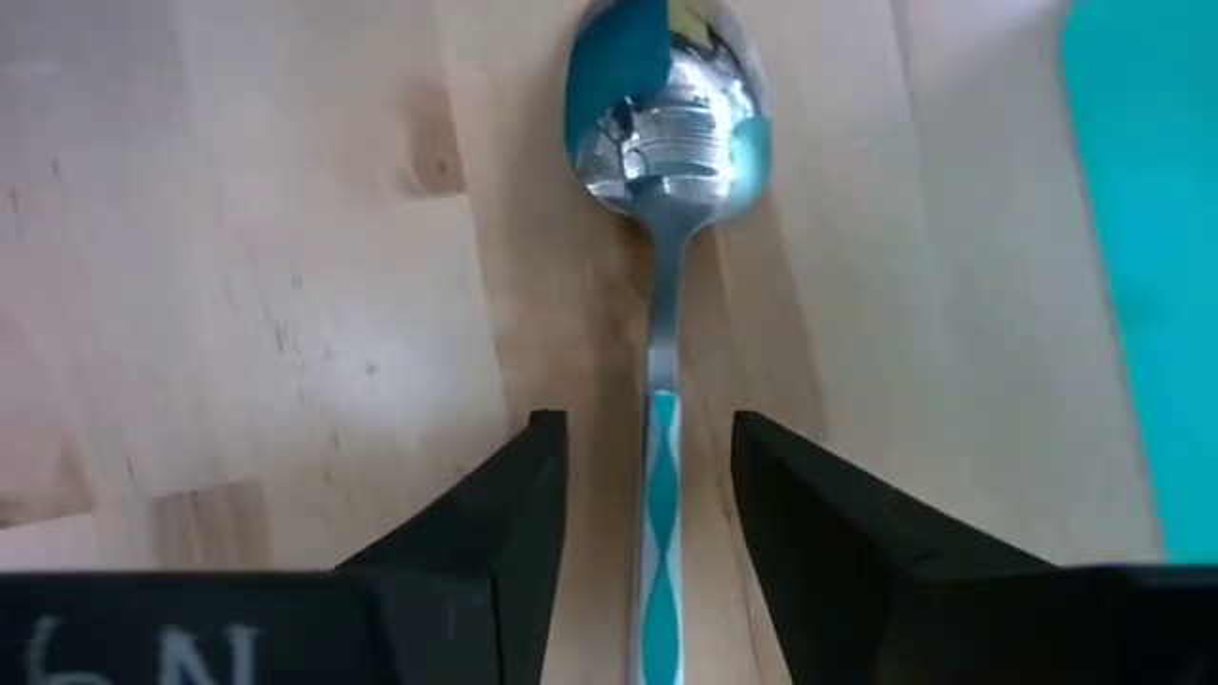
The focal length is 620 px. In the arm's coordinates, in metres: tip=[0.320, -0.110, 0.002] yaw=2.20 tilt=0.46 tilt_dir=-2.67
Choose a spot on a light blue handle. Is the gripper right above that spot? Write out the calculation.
Light blue handle: at (661, 626)
Going straight down, the gripper lands at: (664, 446)
Error right in the picture ≈ -0.001 m
Error up in the picture ≈ -0.032 m
Picture right, in the arm's axes = (cos(yaw), sin(yaw)) = (cos(2.20), sin(2.20)) = (-0.589, 0.808)
Picture up, in the arm's axes = (-sin(yaw), cos(yaw)) = (-0.808, -0.589)
Move = error right × picture right + error up × picture up = -0.001 × (-0.589, 0.808) + (-0.032) × (-0.808, -0.589) = (0.026, 0.018) m
Goal = tip + move = (0.320, -0.110) + (0.026, 0.018) = (0.346, -0.092) m
Distance to move = √(0.026² + 0.018²) = 0.032 m
Lined up (within 0.02 m)? 0.032 ≥ 0.02, so no
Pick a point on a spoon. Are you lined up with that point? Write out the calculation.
Spoon: at (667, 97)
Going straight down, the gripper lands at: (664, 446)
Error right in the picture ≈ 0.000 m
Error up in the picture ≈ 0.061 m
Picture right, in the arm's axes = (cos(yaw), sin(yaw)) = (cos(2.20), sin(2.20)) = (-0.589, 0.808)
Picture up, in the arm's axes = (-sin(yaw), cos(yaw)) = (-0.808, -0.589)
Move = error right × picture right + error up × picture up = 0.000 × (-0.589, 0.808) + 0.061 × (-0.808, -0.589) = (-0.049, -0.036) m
Goal = tip + move = (0.320, -0.110) + (-0.049, -0.036) = (0.271, -0.146) m
Distance to move = √((-0.049)² + (-0.036)²) = 0.061 m
Lined up (within 0.02 m)? 0.061 ≥ 0.02, so no
